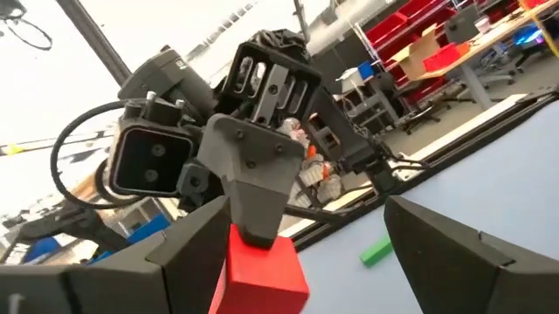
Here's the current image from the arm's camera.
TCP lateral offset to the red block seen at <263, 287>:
17 mm left
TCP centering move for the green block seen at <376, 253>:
137 mm right / 236 mm down
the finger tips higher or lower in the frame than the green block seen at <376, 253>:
higher
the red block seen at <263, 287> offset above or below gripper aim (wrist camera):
24 mm down
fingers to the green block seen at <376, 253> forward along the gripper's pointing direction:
261 mm
